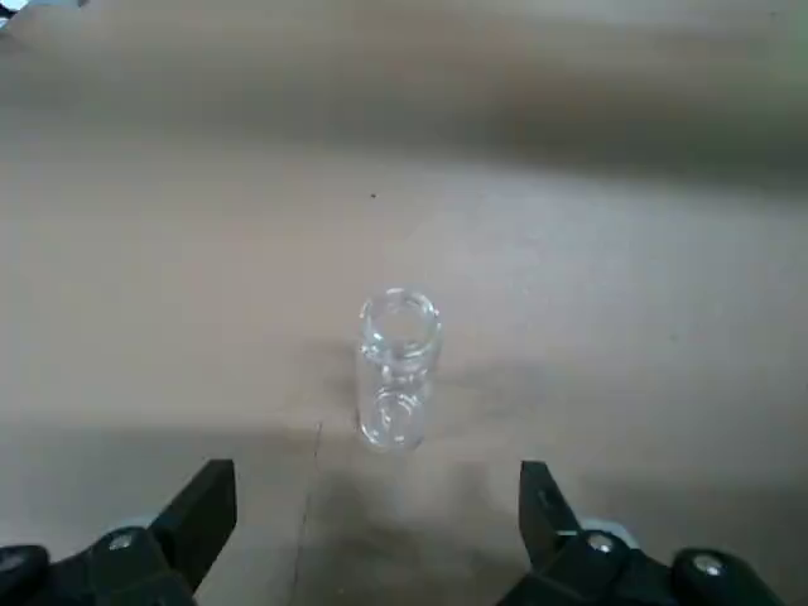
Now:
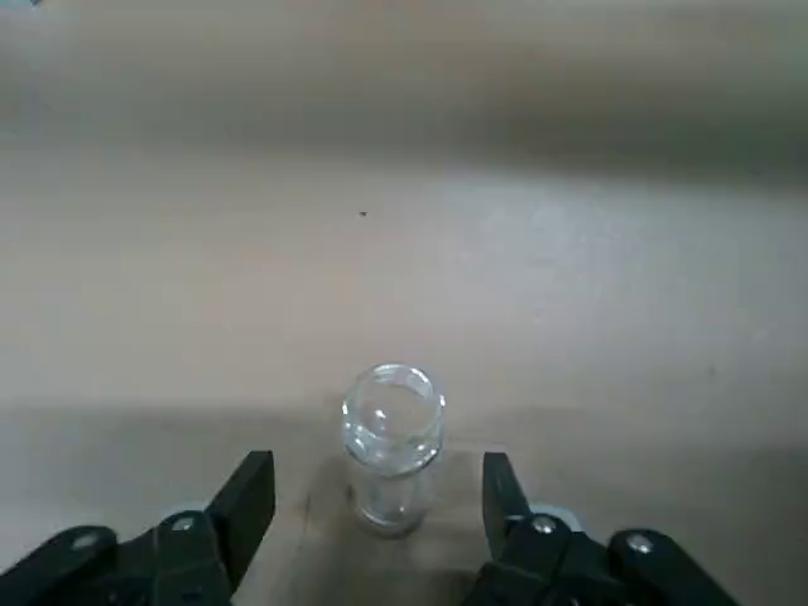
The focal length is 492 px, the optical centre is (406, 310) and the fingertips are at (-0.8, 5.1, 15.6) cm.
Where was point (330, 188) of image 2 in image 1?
[341, 175]
